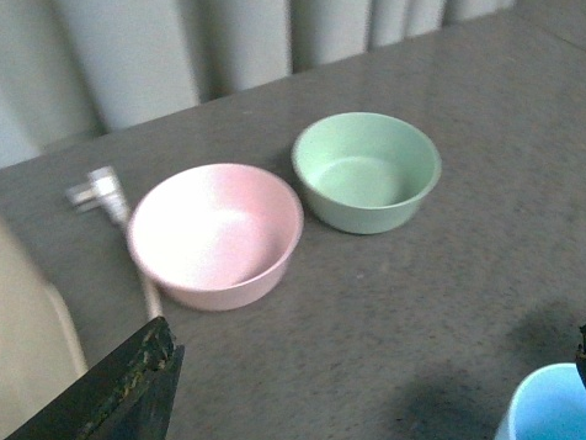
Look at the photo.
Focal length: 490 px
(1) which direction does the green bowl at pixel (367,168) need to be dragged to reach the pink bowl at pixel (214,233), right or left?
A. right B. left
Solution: B
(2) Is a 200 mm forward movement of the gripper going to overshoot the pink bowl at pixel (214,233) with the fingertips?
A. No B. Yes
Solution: A
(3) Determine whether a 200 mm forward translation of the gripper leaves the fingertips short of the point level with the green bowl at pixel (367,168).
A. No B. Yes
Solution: B
